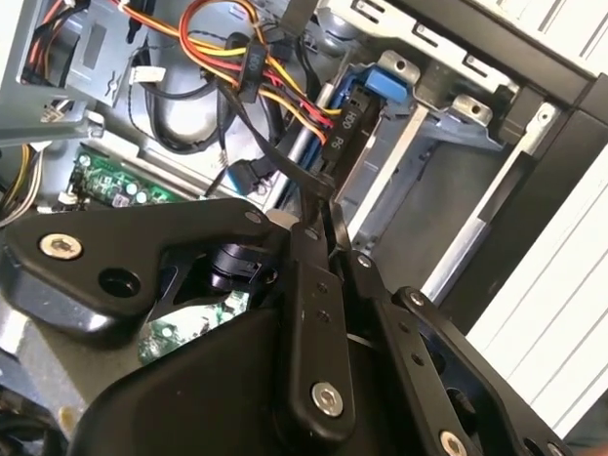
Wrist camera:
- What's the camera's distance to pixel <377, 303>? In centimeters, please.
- I'd say 9.9 cm.
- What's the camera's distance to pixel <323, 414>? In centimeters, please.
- I'd say 6.2 cm.
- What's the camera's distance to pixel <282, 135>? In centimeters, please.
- I'd say 21.2 cm.
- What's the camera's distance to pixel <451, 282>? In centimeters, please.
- I'd say 16.7 cm.
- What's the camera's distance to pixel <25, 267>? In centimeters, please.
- I'd say 6.4 cm.
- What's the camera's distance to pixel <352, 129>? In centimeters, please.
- I'd say 15.7 cm.
